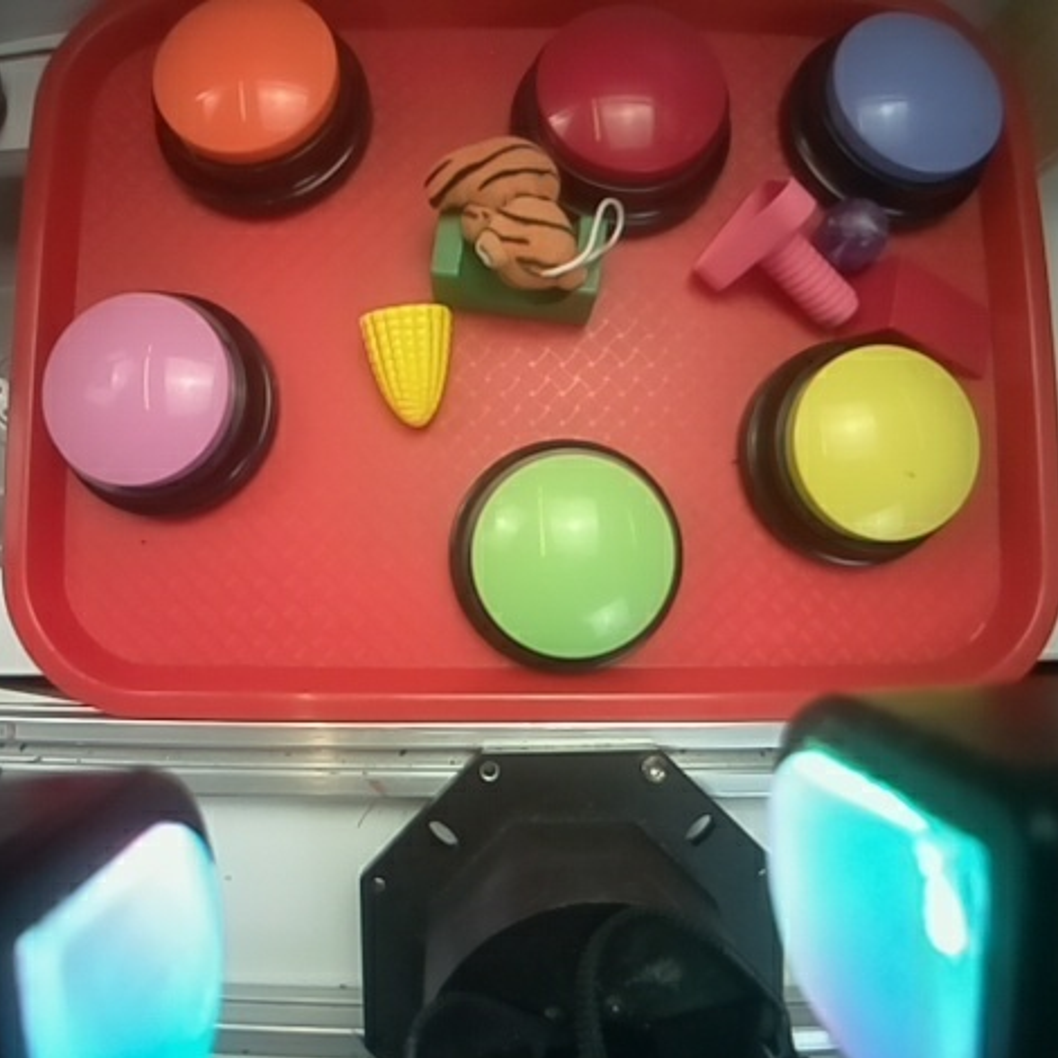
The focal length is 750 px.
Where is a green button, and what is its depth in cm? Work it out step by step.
Location: (570, 552)
Edge pixels: (451, 554), (680, 554)
Span in pixels = 680 - 451 = 229 px
Actual span ≈ 8.1 cm
Depth = focal length * actual span / span in pixels = 750 * 8.1 / 229 = 26.5 cm
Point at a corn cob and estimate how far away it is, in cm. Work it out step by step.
Location: (410, 363)
Edge pixels: (406, 305), (406, 424)
Span in pixels = 424 - 305 = 119 px
Actual span ≈ 4.2 cm
Depth = focal length * actual span / span in pixels = 750 * 4.2 / 119 = 26.5 cm
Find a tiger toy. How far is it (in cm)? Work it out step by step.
Location: (516, 210)
Edge pixels: (480, 143), (522, 285)
Span in pixels = sqrt((522 - 480)^2 + (285 - 143)^2) = 148 px
Actual span ≈ 5.0 cm
Depth = focal length * actual span / span in pixels = 750 * 5.0 / 148 = 25.3 cm
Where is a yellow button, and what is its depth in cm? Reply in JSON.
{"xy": [883, 444], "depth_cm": 25.4}
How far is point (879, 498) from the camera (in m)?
0.254
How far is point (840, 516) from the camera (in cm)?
25.6
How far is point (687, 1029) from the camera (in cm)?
18.2
